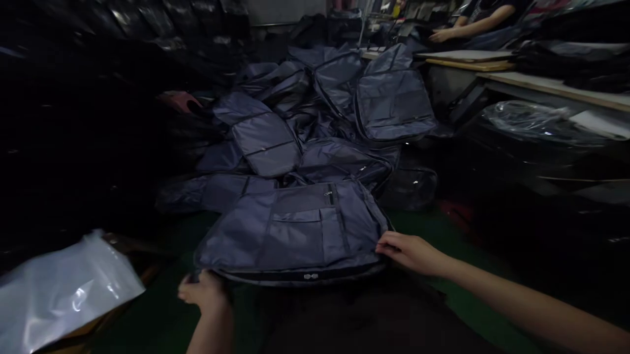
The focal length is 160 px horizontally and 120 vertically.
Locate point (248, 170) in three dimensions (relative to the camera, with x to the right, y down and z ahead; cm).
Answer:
(-45.4, -7.0, 98.9)

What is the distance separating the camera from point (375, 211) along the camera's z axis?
41.2cm

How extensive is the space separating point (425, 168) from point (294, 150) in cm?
82.3

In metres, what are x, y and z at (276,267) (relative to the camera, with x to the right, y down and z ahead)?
(-0.090, 0.243, 0.321)

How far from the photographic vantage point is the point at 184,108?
1.488m

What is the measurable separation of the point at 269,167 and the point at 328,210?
2.173ft

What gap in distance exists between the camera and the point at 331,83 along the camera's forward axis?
83.4 cm

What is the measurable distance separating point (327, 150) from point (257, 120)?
487 millimetres

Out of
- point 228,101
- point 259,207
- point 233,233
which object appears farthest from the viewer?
point 228,101

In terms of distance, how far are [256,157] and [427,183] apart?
3.511ft

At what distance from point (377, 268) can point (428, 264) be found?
0.324 ft

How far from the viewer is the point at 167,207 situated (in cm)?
93.9

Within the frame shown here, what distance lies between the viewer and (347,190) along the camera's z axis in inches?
19.33

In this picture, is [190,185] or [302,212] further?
[190,185]

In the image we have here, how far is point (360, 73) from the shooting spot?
845 mm

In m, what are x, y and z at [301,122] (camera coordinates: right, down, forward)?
(-0.119, -0.498, 1.030)

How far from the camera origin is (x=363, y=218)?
40.6 cm

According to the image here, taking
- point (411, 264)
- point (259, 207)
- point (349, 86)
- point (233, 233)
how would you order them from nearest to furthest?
point (411, 264) < point (233, 233) < point (259, 207) < point (349, 86)

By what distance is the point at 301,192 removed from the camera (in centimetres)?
53.2

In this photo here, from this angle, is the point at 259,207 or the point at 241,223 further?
the point at 259,207

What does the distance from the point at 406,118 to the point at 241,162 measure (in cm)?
98.2

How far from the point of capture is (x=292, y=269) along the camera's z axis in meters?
0.317

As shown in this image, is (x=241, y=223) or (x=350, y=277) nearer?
(x=350, y=277)
